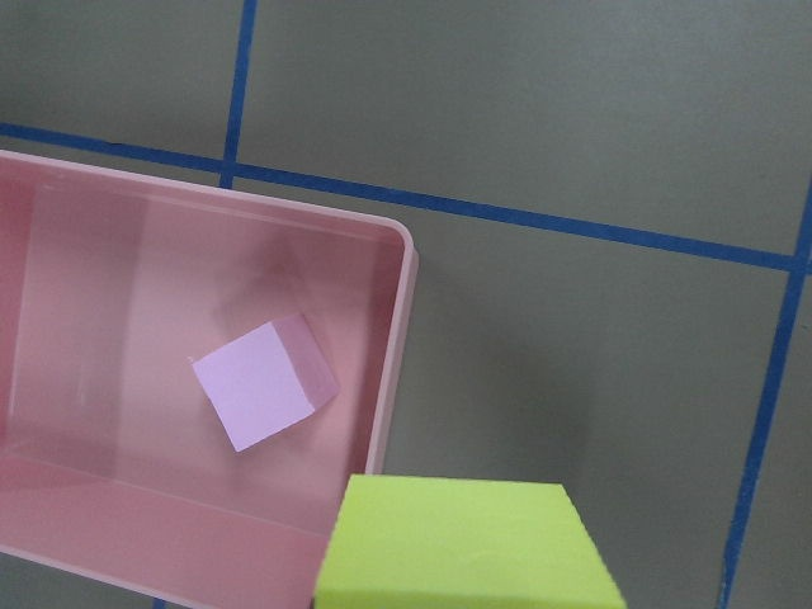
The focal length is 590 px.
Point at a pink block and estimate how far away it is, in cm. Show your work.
Pixel: (267, 379)
Edge pixels: (214, 407), (320, 352)
Size in the image = sqrt((320 - 214)^2 + (407 - 352)^2) = 119 px
Real size ≈ 8.0 cm
Distance = focal length * real size / size in the image = 590 * 8.0 / 119 = 39.7 cm
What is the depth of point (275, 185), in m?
0.426
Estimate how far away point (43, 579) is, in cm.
47.7
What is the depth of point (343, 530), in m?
0.115
